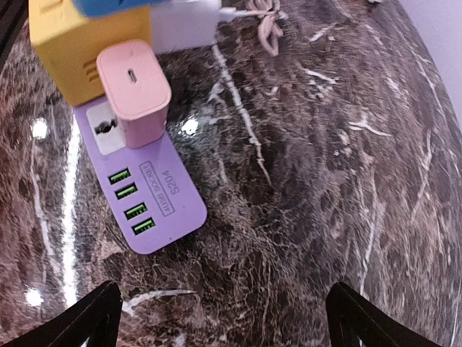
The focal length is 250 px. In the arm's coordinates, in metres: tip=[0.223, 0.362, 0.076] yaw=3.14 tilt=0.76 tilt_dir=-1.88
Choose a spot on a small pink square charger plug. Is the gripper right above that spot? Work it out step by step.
Small pink square charger plug: at (133, 90)
Spot straight below the gripper: (197, 277)
Error right in the image ~ -0.042 m
Error up in the image ~ 0.089 m
Image right, in the arm's axes = (cos(yaw), sin(yaw)) = (cos(3.14), sin(3.14)) = (-1.000, 0.002)
Image up, in the arm's axes = (-sin(yaw), cos(yaw)) = (-0.002, -1.000)
Move = error right * image right + error up * image up = -0.042 * (-1.000, 0.002) + 0.089 * (-0.002, -1.000) = (0.042, -0.089) m
New position = tip + move = (0.223, 0.362) + (0.042, -0.089) = (0.265, 0.273) m
Length of the move = sqrt(0.042**2 + (-0.089)**2) = 0.098 m
Lined up (within 0.02 m)? 0.098 >= 0.02, so no
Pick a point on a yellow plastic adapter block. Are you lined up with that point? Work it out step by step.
Yellow plastic adapter block: at (73, 54)
Spot straight below the gripper: (197, 277)
Error right in the image ~ -0.077 m
Error up in the image ~ 0.107 m
Image right, in the arm's axes = (cos(yaw), sin(yaw)) = (cos(3.14), sin(3.14)) = (-1.000, 0.002)
Image up, in the arm's axes = (-sin(yaw), cos(yaw)) = (-0.002, -1.000)
Move = error right * image right + error up * image up = -0.077 * (-1.000, 0.002) + 0.107 * (-0.002, -1.000) = (0.077, -0.107) m
New position = tip + move = (0.223, 0.362) + (0.077, -0.107) = (0.300, 0.255) m
Length of the move = sqrt(0.077**2 + (-0.107)**2) = 0.132 m
Lined up (within 0.02 m)? 0.132 >= 0.02, so no
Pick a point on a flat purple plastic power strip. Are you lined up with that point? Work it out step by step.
Flat purple plastic power strip: at (162, 210)
Spot straight below the gripper: (197, 277)
Error right in the image ~ -0.024 m
Error up in the image ~ 0.042 m
Image right, in the arm's axes = (cos(yaw), sin(yaw)) = (cos(3.14), sin(3.14)) = (-1.000, 0.002)
Image up, in the arm's axes = (-sin(yaw), cos(yaw)) = (-0.002, -1.000)
Move = error right * image right + error up * image up = -0.024 * (-1.000, 0.002) + 0.042 * (-0.002, -1.000) = (0.024, -0.042) m
New position = tip + move = (0.223, 0.362) + (0.024, -0.042) = (0.247, 0.320) m
Length of the move = sqrt(0.024**2 + (-0.042)**2) = 0.048 m
Lined up (within 0.02 m)? 0.048 >= 0.02, so no
